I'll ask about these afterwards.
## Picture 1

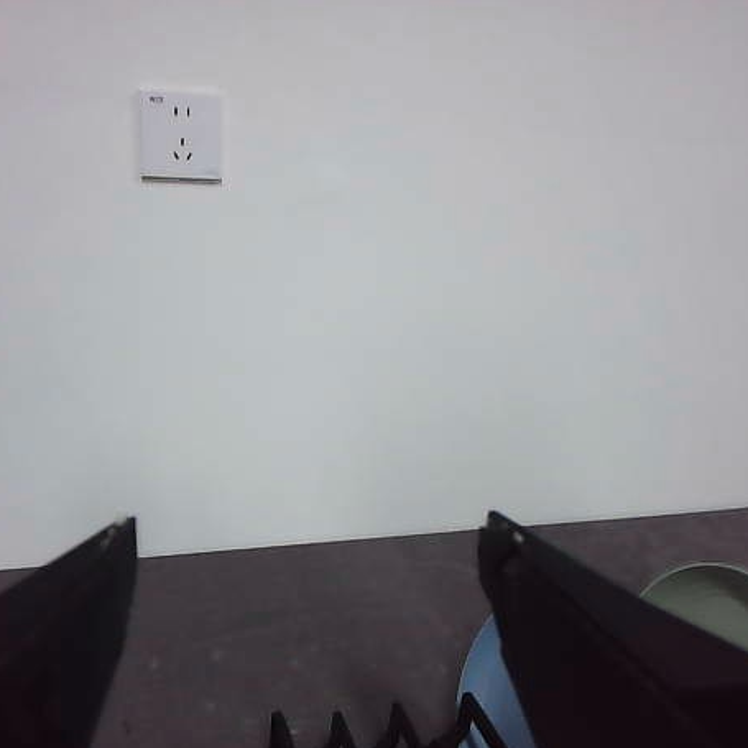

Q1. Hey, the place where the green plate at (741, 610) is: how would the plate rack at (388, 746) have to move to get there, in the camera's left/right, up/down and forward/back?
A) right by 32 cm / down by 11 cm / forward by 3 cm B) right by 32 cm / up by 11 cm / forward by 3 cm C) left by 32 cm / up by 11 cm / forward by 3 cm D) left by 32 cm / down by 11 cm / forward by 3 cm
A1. B

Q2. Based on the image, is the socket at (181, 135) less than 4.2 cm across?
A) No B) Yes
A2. A

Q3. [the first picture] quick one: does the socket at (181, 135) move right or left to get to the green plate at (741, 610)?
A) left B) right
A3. B

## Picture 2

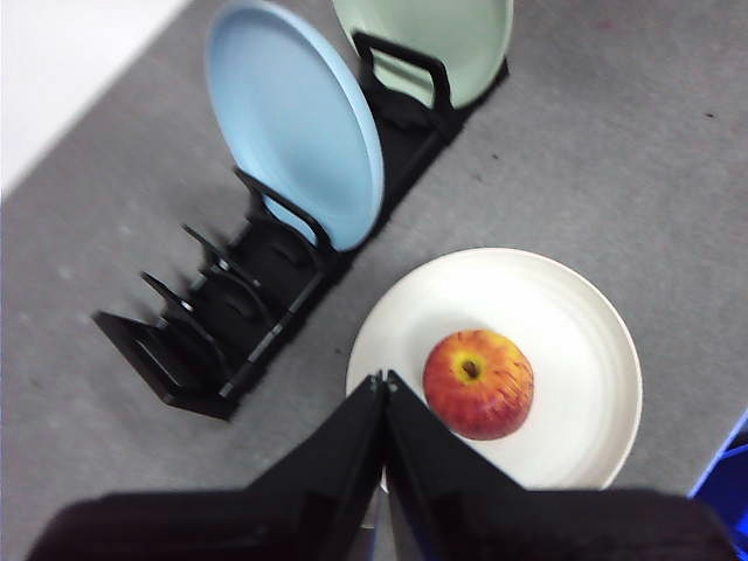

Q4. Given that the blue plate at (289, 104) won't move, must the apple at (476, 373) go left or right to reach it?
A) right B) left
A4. B

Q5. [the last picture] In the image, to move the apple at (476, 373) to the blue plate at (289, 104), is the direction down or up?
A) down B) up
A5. B

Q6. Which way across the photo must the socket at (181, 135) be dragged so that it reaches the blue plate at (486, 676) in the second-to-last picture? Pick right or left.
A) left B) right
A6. B

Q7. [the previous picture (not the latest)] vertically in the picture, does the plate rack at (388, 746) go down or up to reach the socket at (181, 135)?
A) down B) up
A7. B

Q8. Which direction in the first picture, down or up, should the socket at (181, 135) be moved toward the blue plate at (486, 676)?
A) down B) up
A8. A

